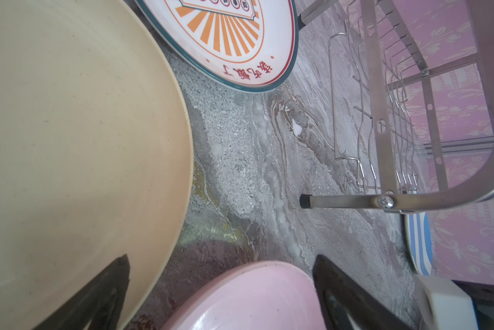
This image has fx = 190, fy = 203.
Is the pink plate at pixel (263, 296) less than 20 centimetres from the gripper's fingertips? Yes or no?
yes
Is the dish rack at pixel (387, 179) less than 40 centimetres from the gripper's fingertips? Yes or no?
yes
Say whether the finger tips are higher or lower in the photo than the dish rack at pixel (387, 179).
lower
